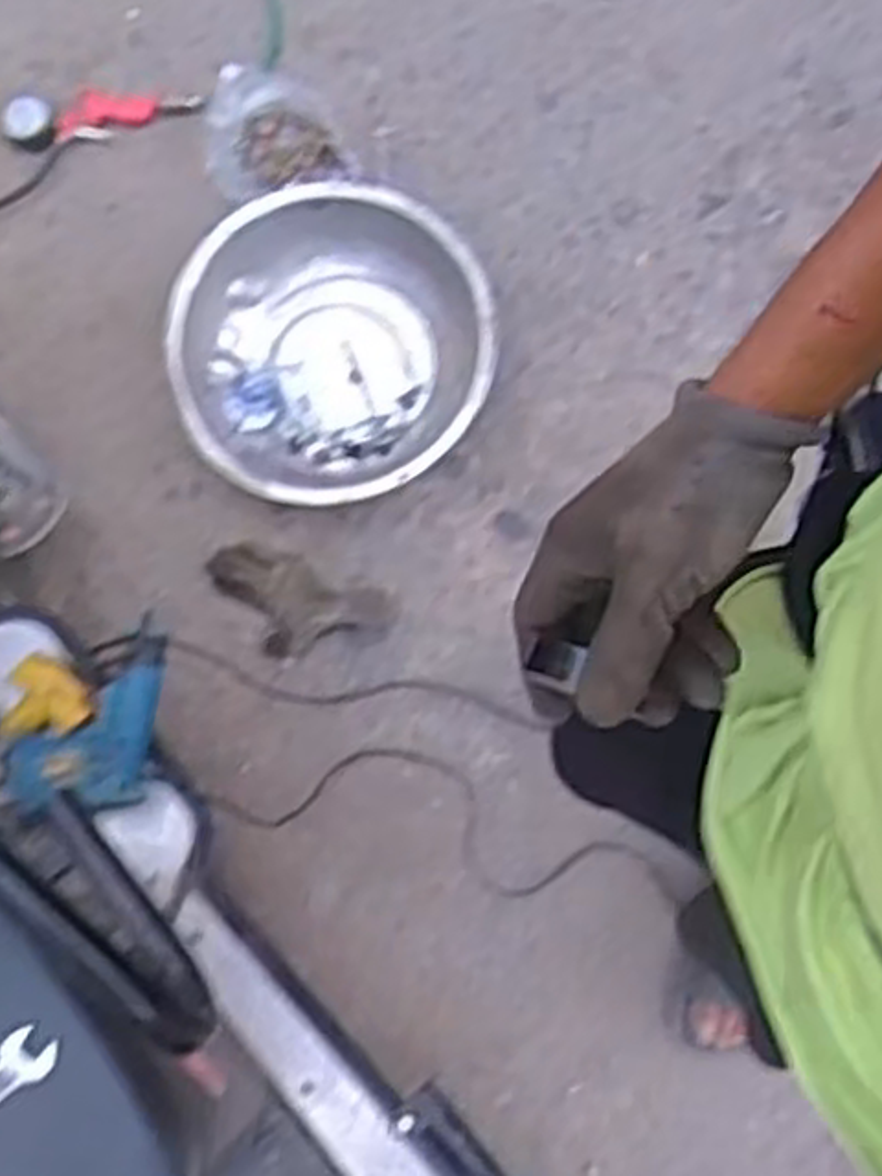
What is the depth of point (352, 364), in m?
1.48
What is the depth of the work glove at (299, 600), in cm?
150.3
